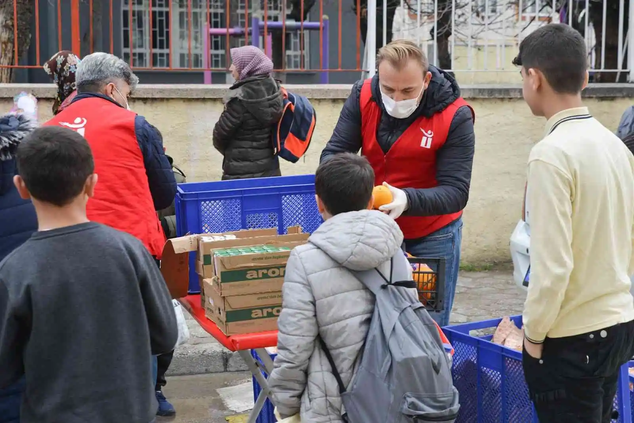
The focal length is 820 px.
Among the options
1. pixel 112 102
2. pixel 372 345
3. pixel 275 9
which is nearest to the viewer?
pixel 372 345

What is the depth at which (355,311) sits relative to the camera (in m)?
2.46

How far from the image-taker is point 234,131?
17.4 feet

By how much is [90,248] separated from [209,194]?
1181mm

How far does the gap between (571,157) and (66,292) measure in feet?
4.66

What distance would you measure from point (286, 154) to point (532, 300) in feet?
10.6

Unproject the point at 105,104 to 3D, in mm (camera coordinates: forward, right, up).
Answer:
(3543, -914, 462)

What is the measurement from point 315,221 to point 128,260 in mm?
1376

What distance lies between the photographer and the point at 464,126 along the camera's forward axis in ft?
10.9

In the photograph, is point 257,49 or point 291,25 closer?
point 257,49

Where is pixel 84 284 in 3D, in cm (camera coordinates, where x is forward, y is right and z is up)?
(214, -61, -19)

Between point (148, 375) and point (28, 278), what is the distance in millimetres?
446

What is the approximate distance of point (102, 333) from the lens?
2180mm

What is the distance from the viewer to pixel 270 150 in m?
5.40

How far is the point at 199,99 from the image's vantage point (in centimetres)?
641

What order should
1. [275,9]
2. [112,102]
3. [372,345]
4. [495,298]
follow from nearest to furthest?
[372,345] < [112,102] < [495,298] < [275,9]

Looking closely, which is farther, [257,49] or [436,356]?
[257,49]

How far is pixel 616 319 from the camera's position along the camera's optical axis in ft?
7.86

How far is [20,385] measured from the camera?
2375mm

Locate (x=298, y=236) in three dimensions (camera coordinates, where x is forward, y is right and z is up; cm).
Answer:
(309, -7, -9)

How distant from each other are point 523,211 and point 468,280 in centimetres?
230

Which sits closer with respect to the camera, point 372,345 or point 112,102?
point 372,345

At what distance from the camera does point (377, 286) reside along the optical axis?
97.5 inches
